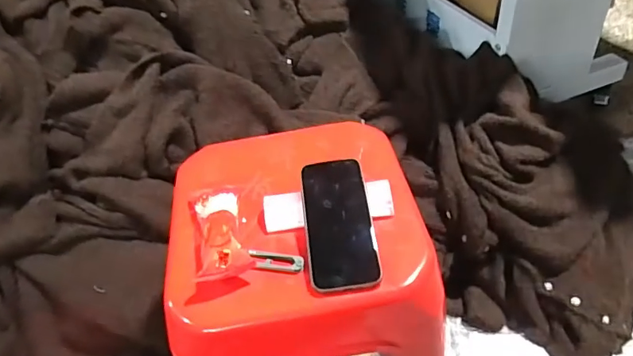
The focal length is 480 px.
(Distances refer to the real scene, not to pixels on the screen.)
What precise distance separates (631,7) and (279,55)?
5.677ft

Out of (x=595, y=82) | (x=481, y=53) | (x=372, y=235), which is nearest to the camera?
(x=372, y=235)

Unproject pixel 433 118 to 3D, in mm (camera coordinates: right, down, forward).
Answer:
(249, -127, 1007)

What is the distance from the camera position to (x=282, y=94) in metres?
1.08

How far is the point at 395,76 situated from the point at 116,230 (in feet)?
2.22

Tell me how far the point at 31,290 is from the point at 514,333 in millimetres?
939

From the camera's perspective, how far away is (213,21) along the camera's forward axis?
99.1 cm

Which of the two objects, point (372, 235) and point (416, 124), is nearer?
point (372, 235)

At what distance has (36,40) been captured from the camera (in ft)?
3.22

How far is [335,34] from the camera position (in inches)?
42.99

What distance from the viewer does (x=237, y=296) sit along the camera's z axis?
1.733ft

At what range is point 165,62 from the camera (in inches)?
37.90

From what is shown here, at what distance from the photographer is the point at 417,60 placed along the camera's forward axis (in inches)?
44.22

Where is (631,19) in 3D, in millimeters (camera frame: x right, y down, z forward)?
(1258, -636, 1878)

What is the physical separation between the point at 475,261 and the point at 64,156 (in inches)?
33.90

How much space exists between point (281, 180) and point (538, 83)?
3.203 ft

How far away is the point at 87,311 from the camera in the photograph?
88.0 centimetres

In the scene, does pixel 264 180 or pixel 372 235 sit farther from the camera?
pixel 264 180

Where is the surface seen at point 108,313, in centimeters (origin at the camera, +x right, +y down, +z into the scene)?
(-38.3, 24.9, 89.0)

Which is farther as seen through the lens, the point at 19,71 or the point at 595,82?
the point at 595,82

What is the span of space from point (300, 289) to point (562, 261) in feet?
2.10

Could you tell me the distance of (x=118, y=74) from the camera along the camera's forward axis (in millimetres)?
942

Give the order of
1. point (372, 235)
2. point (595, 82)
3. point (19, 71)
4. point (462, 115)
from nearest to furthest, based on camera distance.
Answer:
point (372, 235)
point (19, 71)
point (462, 115)
point (595, 82)
